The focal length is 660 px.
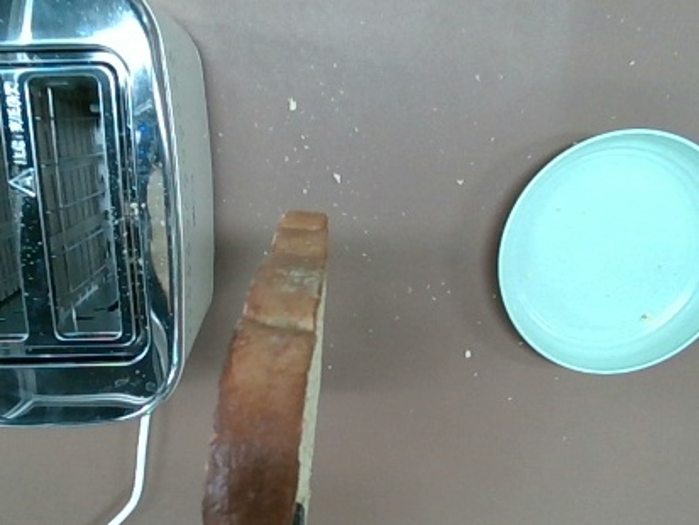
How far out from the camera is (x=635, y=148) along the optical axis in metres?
0.534

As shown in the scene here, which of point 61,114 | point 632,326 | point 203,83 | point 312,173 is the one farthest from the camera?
point 632,326

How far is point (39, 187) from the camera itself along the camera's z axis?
0.329 meters

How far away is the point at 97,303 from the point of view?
1.218 feet

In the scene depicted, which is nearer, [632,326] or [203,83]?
[203,83]

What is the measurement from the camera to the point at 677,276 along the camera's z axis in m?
0.567

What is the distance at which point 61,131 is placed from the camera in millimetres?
347

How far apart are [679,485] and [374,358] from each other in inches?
12.34

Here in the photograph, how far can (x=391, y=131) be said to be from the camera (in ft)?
1.711

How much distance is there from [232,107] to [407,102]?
0.135 m

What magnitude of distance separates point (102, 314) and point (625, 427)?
0.468 m

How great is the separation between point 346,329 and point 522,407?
0.173 meters

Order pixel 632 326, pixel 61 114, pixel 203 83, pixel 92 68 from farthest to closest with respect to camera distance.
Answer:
pixel 632 326
pixel 203 83
pixel 61 114
pixel 92 68

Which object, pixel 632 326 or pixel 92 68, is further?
pixel 632 326

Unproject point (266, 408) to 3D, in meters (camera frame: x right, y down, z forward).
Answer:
(-0.017, 0.029, 0.128)

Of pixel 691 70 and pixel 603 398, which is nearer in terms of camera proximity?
pixel 691 70

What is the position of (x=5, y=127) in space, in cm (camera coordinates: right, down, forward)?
(-17.3, -6.8, 31.9)

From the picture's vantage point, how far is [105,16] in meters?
0.312

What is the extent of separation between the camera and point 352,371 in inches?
22.12

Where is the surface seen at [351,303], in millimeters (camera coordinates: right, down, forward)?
(0, 35, 549)

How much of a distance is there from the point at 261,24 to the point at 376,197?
0.158 metres

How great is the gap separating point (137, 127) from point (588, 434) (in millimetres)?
474

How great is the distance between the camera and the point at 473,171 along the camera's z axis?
535 mm
